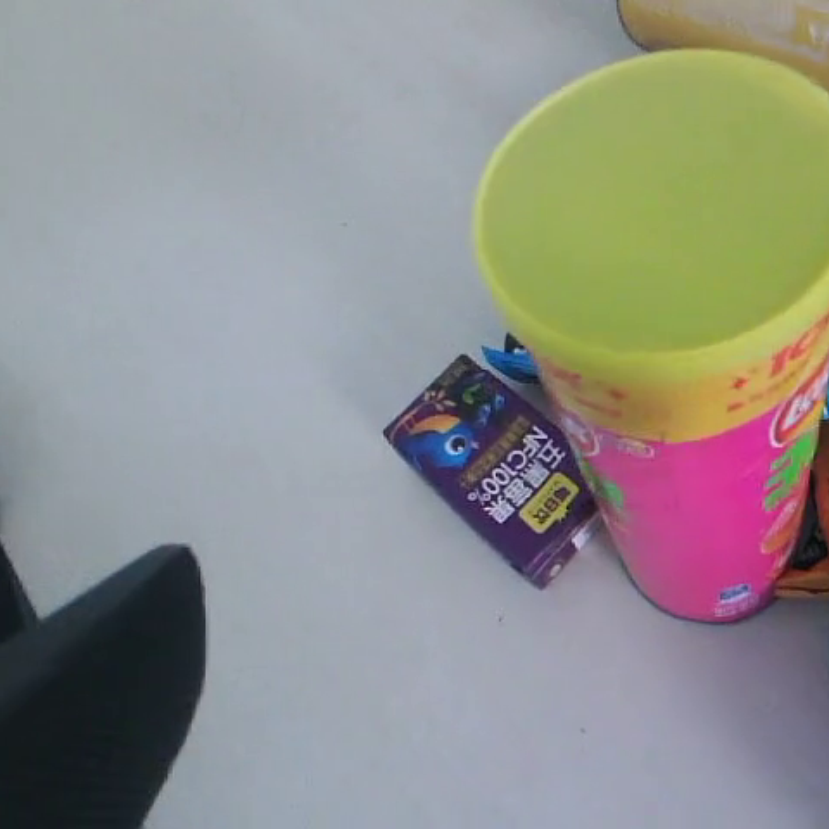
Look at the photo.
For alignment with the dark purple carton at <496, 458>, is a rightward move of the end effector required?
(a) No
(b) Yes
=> (a) No
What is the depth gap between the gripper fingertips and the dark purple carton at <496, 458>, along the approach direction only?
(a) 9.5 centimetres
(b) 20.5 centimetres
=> (b) 20.5 centimetres
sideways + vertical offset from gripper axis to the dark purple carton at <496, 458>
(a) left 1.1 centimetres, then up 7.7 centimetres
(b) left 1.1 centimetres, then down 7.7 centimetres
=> (b) left 1.1 centimetres, then down 7.7 centimetres
